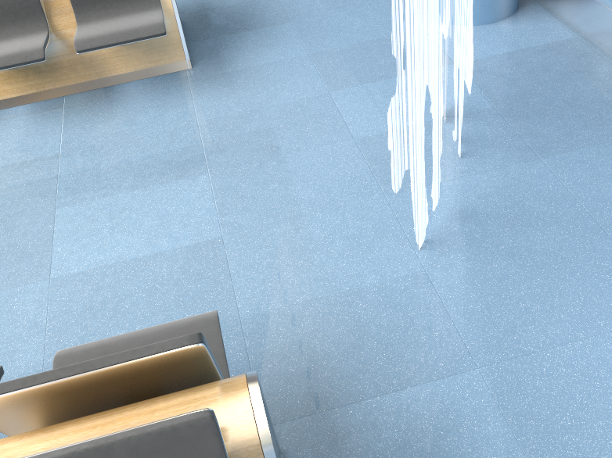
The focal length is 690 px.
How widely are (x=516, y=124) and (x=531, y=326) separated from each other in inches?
50.4

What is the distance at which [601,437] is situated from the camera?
82.3 inches

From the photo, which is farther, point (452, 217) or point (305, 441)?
point (452, 217)

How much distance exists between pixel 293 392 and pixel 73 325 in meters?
0.95

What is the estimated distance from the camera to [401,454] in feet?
6.99

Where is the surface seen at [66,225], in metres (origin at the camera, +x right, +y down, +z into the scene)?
(-1.09, -0.02, 3.19)

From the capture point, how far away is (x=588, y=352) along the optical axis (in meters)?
2.32

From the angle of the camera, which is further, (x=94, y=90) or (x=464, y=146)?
(x=94, y=90)

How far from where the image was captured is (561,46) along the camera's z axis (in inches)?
153

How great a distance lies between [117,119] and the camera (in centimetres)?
386

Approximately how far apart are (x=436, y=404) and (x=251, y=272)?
3.07ft

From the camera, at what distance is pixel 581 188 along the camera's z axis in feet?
9.68

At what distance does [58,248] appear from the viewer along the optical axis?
121 inches

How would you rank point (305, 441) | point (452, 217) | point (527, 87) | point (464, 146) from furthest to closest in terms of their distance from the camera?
1. point (527, 87)
2. point (464, 146)
3. point (452, 217)
4. point (305, 441)

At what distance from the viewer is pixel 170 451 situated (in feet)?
4.12

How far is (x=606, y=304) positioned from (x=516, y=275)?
33 cm

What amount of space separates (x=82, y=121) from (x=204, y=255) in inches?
57.3

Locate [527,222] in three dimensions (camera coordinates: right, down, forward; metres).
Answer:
(0.91, -0.03, 2.83)

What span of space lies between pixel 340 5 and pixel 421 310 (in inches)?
109

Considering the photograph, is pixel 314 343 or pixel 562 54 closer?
pixel 314 343

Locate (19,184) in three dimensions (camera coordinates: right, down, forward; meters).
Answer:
(-1.44, -0.22, 3.48)

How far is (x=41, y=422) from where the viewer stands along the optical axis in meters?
1.56

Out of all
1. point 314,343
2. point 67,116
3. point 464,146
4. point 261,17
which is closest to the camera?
point 314,343
